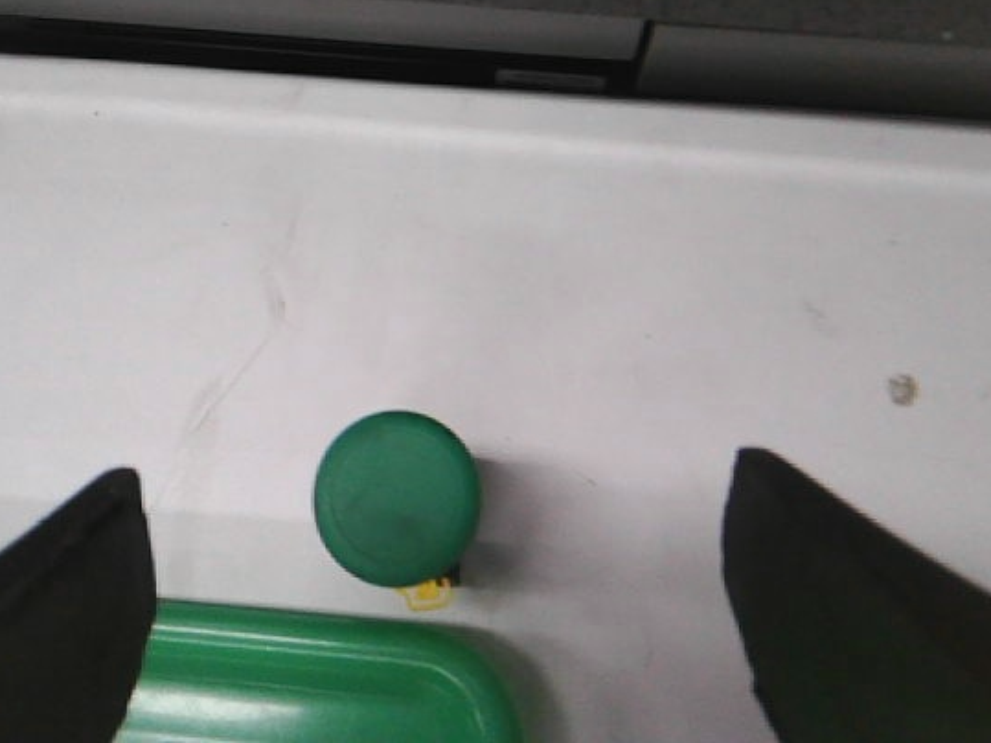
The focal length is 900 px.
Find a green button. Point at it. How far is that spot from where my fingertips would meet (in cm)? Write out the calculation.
Where the fingertips would meet: at (452, 528), depth ≈ 11.7 cm
Green button: at (396, 490), depth ≈ 20.2 cm
Forward = object depth - fingertip depth = 20.2 - 11.7 = 8.5 cm
Right of the fingertips ≈ -1.0 cm
Down from the fingertips ≈ 1.5 cm
Straight-line distance = sqrt(forward^2 + right^2 + down^2) = sqrt(8.5^2 + (-1.0)^2 + 1.5^2) = 8.7 cm
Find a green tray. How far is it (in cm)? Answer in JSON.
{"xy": [228, 674], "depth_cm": 25.6}
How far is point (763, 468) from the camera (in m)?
0.107
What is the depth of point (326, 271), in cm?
30.1
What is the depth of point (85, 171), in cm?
31.7
